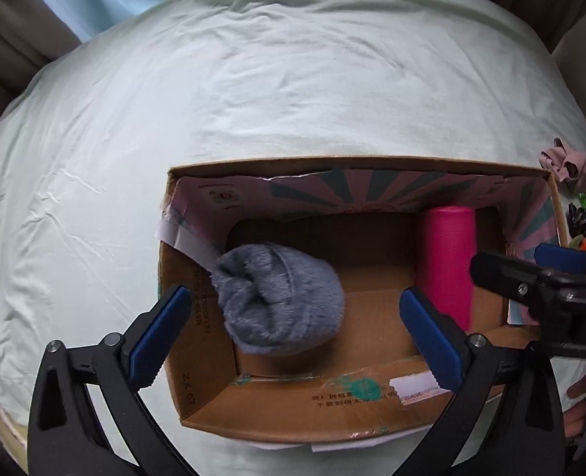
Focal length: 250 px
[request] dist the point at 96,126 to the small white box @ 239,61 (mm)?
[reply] No small white box in view, so I can't say.
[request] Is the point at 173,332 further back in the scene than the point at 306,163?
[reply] No
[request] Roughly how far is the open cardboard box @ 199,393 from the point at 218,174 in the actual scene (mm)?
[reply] Around 153 millimeters.
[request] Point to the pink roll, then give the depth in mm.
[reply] 447,264, 170 millimeters
